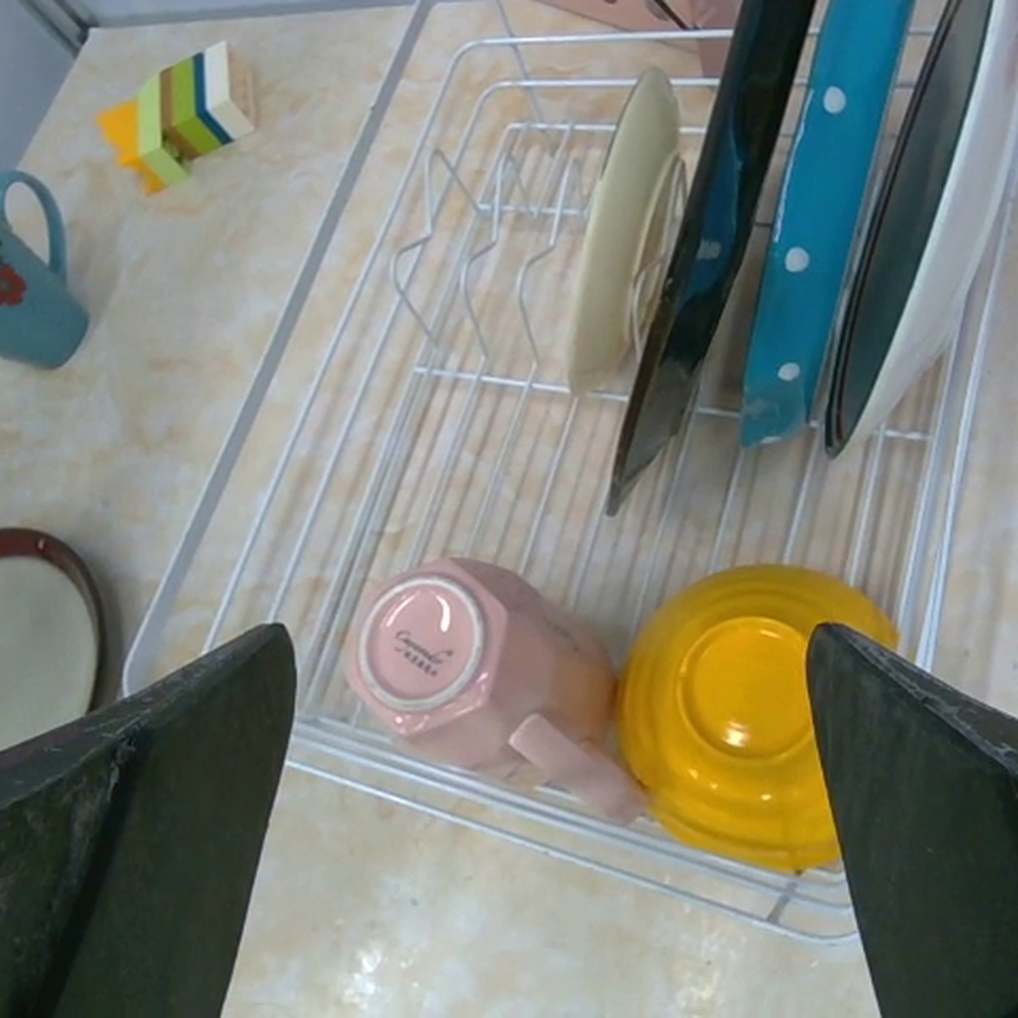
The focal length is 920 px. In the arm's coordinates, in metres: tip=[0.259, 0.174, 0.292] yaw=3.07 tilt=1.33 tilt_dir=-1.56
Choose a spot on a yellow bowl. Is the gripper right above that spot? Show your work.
Yellow bowl: at (747, 703)
Spot straight below the gripper: (739, 819)
Error right in the image ~ 0.007 m
Error up in the image ~ 0.040 m
Image right, in the arm's axes = (cos(yaw), sin(yaw)) = (cos(3.07), sin(3.07)) = (-0.997, 0.072)
Image up, in the arm's axes = (-sin(yaw), cos(yaw)) = (-0.072, -0.997)
Move = error right * image right + error up * image up = 0.007 * (-0.997, 0.072) + 0.040 * (-0.072, -0.997) = (-0.010, -0.039) m
Target = tip + move = (0.259, 0.174) + (-0.010, -0.039) = (0.249, 0.135) m
Distance to move = sqrt((-0.010)**2 + (-0.039)**2) = 0.040 m
Lined up (within 0.02 m)? 0.040 >= 0.02, so no
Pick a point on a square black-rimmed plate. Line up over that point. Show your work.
Square black-rimmed plate: at (715, 236)
Spot straight below the gripper: (739, 819)
Error right in the image ~ 0.026 m, after correcting for the viewing angle (in raw pixels, the point is left of the landing spot)
Error up in the image ~ 0.128 m
Image right, in the arm's axes = (cos(yaw), sin(yaw)) = (cos(3.07), sin(3.07)) = (-0.997, 0.072)
Image up, in the arm's axes = (-sin(yaw), cos(yaw)) = (-0.072, -0.997)
Move = error right * image right + error up * image up = 0.026 * (-0.997, 0.072) + 0.128 * (-0.072, -0.997) = (-0.035, -0.126) m
Target = tip + move = (0.259, 0.174) + (-0.035, -0.126) = (0.224, 0.048) m
Distance to move = sqrt((-0.035)**2 + (-0.126)**2) = 0.131 m
Lined up before the move (within 0.02 m)? 0.131 >= 0.02, so no
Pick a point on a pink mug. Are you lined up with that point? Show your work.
Pink mug: at (471, 660)
Spot straight below the gripper: (739, 819)
Error right in the image ~ -0.076 m
Error up in the image ~ 0.045 m
Image right, in the arm's axes = (cos(yaw), sin(yaw)) = (cos(3.07), sin(3.07)) = (-0.997, 0.072)
Image up, in the arm's axes = (-sin(yaw), cos(yaw)) = (-0.072, -0.997)
Move = error right * image right + error up * image up = -0.076 * (-0.997, 0.072) + 0.045 * (-0.072, -0.997) = (0.073, -0.050) m
Target = tip + move = (0.259, 0.174) + (0.073, -0.050) = (0.332, 0.124) m
Distance to move = sqrt(0.073**2 + (-0.050)**2) = 0.088 m
Lined up (within 0.02 m)? 0.088 >= 0.02, so no
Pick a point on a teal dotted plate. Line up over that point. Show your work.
Teal dotted plate: at (823, 213)
Spot straight below the gripper: (739, 819)
Error right in the image ~ 0.055 m
Error up in the image ~ 0.163 m
Image right, in the arm's axes = (cos(yaw), sin(yaw)) = (cos(3.07), sin(3.07)) = (-0.997, 0.072)
Image up, in the arm's axes = (-sin(yaw), cos(yaw)) = (-0.072, -0.997)
Move = error right * image right + error up * image up = 0.055 * (-0.997, 0.072) + 0.163 * (-0.072, -0.997) = (-0.067, -0.159) m
Target = tip + move = (0.259, 0.174) + (-0.067, -0.159) = (0.192, 0.015) m
Distance to move = sqrt((-0.067)**2 + (-0.159)**2) = 0.173 m
Lined up before the move (within 0.02 m)? 0.173 >= 0.02, so no
